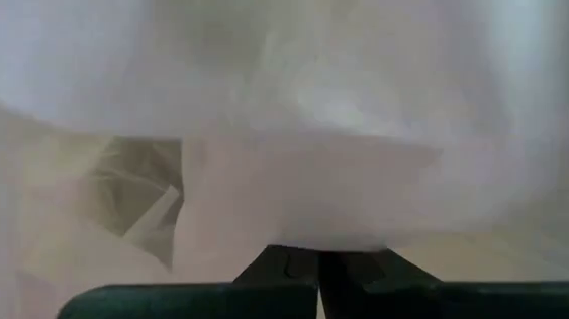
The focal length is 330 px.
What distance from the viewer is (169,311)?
0.035m

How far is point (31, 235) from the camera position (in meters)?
0.211

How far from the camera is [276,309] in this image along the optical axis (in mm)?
35

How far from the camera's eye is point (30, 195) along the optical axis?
21.4 centimetres

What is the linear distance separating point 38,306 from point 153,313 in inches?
9.15

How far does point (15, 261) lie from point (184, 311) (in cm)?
24.2

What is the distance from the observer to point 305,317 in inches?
1.39

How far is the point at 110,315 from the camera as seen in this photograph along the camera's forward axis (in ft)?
0.114

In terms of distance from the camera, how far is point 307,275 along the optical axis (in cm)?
5.8

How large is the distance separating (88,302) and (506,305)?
0.148 ft

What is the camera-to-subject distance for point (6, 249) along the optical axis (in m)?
0.208

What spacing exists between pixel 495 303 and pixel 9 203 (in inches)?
10.68

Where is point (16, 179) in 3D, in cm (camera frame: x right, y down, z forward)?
(-17.9, 1.3, 21.7)

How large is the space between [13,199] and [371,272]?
9.79 inches

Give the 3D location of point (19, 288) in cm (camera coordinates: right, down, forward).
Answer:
(-16.8, 8.2, 20.6)

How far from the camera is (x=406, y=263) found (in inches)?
2.53

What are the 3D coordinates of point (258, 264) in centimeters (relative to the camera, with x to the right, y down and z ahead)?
(-0.5, 2.1, 6.4)
